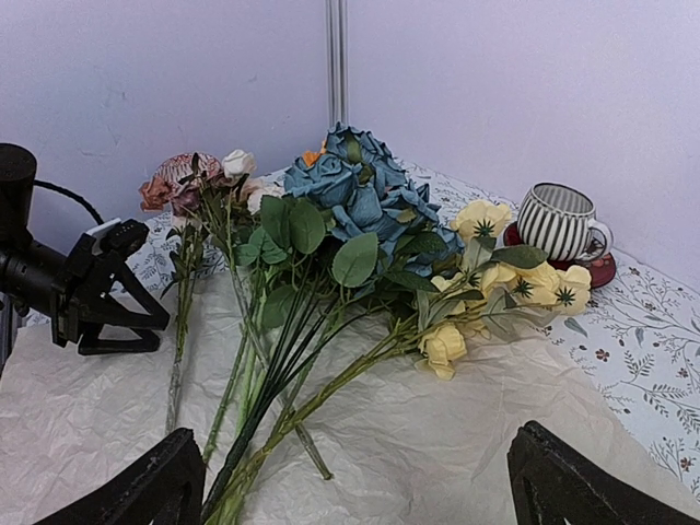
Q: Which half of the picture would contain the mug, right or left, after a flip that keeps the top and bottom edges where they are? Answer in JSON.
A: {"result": "left"}
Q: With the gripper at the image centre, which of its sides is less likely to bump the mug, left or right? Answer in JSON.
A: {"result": "left"}
